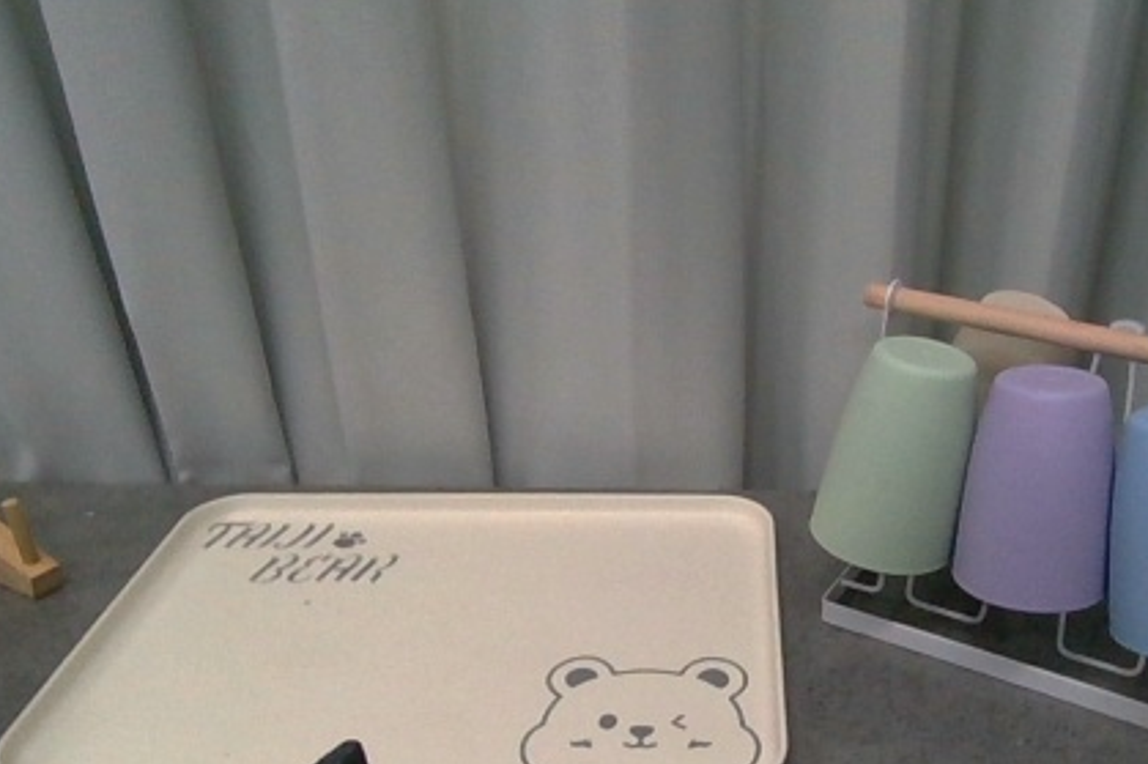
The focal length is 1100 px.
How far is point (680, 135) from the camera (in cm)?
63.7
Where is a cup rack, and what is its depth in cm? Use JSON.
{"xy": [1067, 655], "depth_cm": 58.3}
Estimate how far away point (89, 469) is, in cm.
77.3
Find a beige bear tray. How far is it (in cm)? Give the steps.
Location: (519, 647)
Edges: (79, 644), (780, 651)
Size in the image = √((780 − 79)² + (651 − 644)²) = 701 px
Actual size ≈ 38.7 cm
Depth = focal length × actual size ÷ size in the image = 1100 × 38.7 ÷ 701 = 60.7 cm
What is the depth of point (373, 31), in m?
0.603
